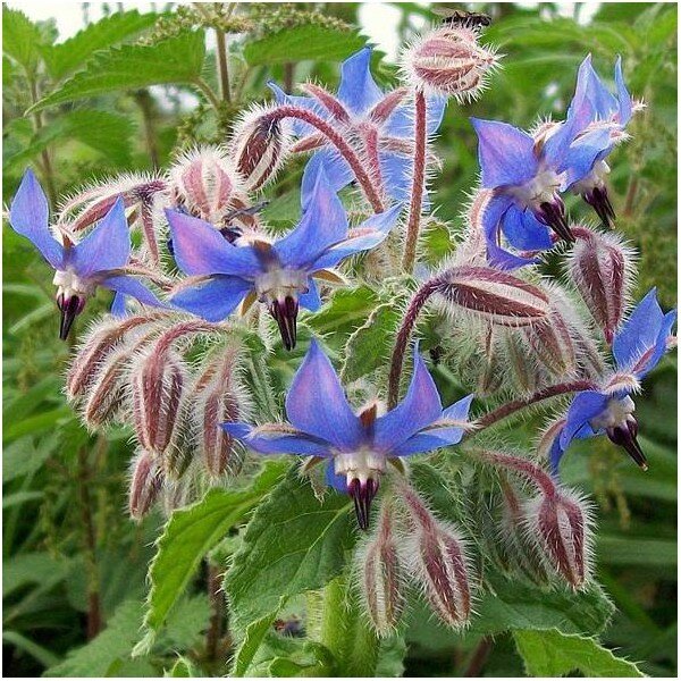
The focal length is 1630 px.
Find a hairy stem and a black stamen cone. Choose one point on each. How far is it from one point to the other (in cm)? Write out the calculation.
Hairy stem: at (415, 185), depth ≈ 19.8 cm
Black stamen cone: at (286, 319), depth ≈ 17.8 cm
Difference across the image ≈ 2.2 cm
Depth difference = 19.8 − 17.8 = 2.0 cm
Straight-line distance = √(difference across the image² + depth difference²) = √(2.2² + 2.0²) = 3.0 cm
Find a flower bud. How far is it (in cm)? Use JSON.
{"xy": [383, 578], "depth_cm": 18.7}
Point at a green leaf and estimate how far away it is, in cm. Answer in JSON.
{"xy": [196, 543], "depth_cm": 19.7}
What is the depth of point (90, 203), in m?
0.205
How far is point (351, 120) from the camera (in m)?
0.209
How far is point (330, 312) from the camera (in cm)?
19.2
